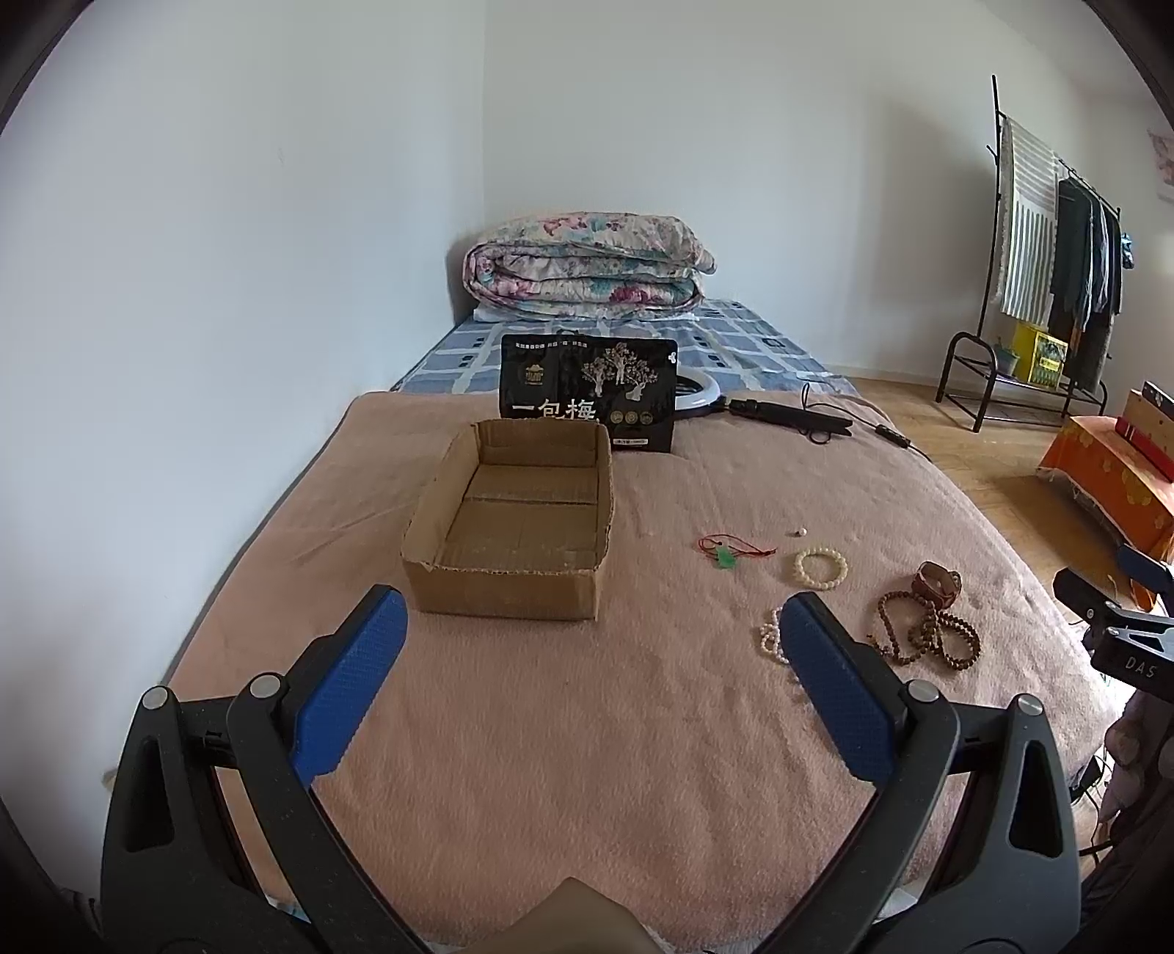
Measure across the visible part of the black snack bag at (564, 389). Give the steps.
Actual size ≈ 23.3 cm
Edge pixels: (499, 385), (675, 396)
Size in the image = √((675 − 499)² + (396 − 385)²) = 176 px
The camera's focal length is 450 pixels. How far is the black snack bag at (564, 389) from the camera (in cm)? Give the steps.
Depth = focal length × actual size ÷ size in the image = 450 × 23.3 ÷ 176 = 59.6 cm
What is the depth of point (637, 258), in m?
1.214
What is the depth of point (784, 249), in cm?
160.1
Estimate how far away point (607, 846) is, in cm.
20.3
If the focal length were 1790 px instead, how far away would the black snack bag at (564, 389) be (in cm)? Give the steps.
Depth = focal length × actual size ÷ size in the image = 1790 × 23.3 ÷ 176 = 237.0 cm
